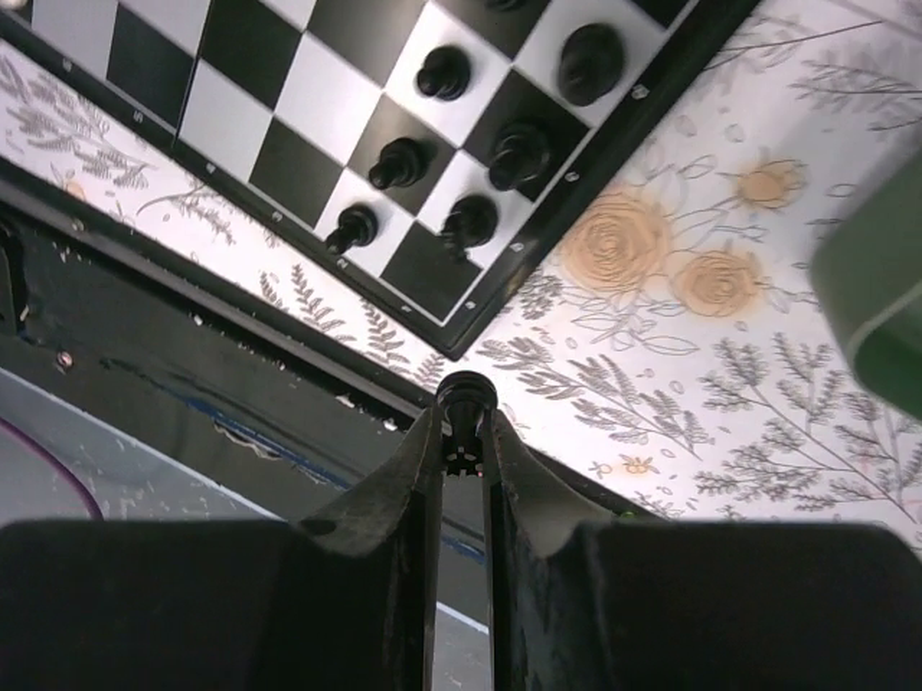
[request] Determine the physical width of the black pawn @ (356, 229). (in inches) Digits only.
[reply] 0.6
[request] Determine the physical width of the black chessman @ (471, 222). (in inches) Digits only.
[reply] 0.6
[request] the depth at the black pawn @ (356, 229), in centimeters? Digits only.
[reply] 20.8
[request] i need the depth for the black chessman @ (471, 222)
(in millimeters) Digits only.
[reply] 192
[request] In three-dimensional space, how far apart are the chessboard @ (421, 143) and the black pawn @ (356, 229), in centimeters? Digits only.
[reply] 3.9
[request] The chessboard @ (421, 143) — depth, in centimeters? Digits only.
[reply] 19.3
